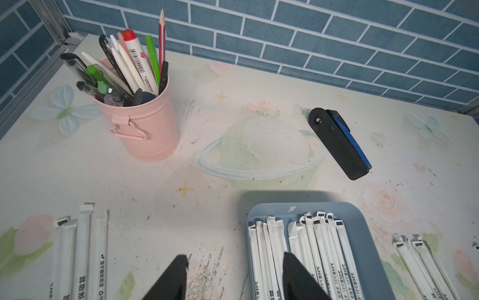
The pink cup located at (145,129): offset from the fingertips, in the hand frame? Measure in metres. Use a full sentence.
Answer: In the end effector's own frame, reaching the pink cup located at (145,129) takes a move of 0.116 meters left, 0.022 meters up and 0.152 meters forward.
Which of the two, the storage box located at (363,223) or the dark blue-and-black stapler located at (339,145), is closer to the fingers of the gripper? Use a full sentence.
Answer: Of the two candidates, the storage box located at (363,223) and the dark blue-and-black stapler located at (339,145), the one nearest the TCP is the storage box.
